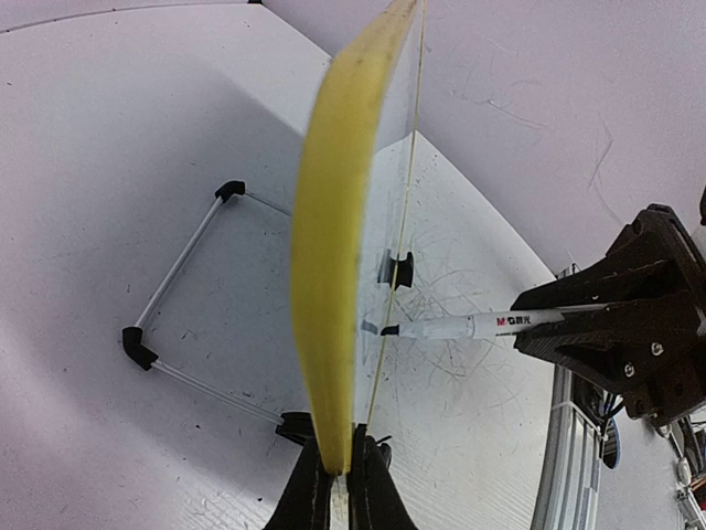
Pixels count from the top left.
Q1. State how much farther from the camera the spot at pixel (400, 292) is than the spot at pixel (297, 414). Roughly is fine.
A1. 116mm

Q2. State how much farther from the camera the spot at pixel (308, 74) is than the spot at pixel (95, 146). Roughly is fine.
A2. 240mm

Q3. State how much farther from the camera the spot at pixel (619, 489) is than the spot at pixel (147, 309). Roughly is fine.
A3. 146mm

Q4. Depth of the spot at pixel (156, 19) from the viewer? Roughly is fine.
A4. 370mm

